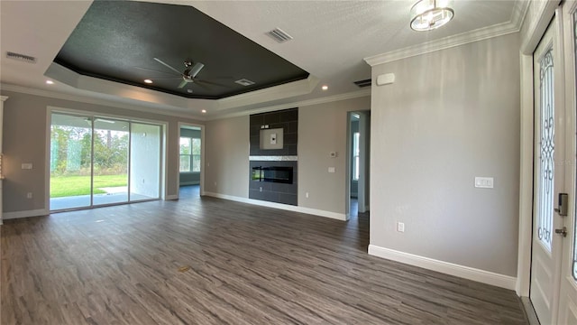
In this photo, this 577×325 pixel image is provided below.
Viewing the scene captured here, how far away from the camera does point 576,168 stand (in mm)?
1421

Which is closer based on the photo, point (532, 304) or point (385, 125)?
point (532, 304)

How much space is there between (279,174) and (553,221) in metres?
5.37

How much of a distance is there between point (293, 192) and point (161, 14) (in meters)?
4.63

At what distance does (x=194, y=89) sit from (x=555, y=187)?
672 cm

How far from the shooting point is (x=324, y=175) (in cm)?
575

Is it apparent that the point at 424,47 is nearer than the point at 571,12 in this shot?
No

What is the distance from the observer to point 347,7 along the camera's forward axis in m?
2.22

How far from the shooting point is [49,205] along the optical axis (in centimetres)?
548

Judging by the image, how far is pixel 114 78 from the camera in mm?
5477

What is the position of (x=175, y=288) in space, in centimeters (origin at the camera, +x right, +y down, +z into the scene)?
(-119, 132, 246)

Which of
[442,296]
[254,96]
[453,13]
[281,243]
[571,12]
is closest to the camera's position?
[571,12]

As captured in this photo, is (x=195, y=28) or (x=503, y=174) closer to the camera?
(x=503, y=174)

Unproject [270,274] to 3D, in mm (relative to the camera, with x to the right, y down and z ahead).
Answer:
(-209, 1337, 2781)

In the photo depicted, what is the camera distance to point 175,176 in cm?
771

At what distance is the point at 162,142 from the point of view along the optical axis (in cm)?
751

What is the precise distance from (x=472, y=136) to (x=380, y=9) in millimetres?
1746

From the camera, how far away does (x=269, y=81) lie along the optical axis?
18.1 feet

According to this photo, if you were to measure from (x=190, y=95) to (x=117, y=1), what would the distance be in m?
4.23

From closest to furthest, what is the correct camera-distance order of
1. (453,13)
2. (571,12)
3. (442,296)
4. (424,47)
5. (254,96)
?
(571,12) < (453,13) < (442,296) < (424,47) < (254,96)

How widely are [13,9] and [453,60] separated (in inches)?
187

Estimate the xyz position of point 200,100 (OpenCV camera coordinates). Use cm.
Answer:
(-268, -188, 711)

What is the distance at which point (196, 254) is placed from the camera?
3.33 m
